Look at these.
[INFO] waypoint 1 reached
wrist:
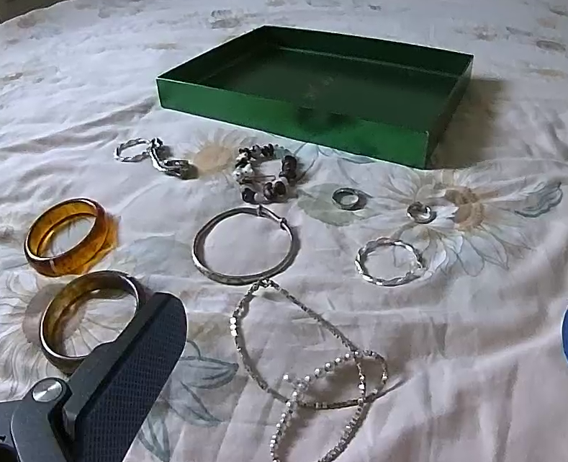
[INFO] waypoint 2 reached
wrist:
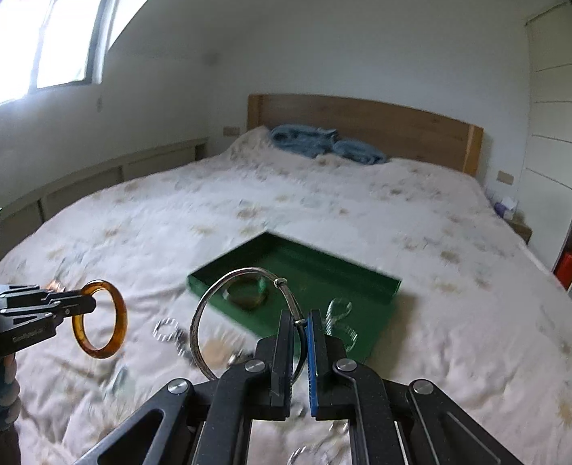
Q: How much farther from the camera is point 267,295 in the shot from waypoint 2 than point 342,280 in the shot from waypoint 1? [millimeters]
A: 137
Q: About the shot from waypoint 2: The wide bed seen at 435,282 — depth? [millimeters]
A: 436
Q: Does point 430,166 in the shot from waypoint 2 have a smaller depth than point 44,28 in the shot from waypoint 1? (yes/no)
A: No
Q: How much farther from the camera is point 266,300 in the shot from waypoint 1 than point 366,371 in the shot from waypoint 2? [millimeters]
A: 190
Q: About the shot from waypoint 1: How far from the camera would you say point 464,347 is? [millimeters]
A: 217
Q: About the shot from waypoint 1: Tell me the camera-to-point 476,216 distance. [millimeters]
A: 291
